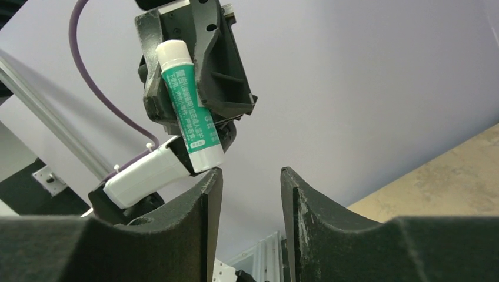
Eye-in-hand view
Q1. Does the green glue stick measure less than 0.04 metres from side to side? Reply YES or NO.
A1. YES

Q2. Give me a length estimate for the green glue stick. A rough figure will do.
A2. Best guess, 0.07 metres.

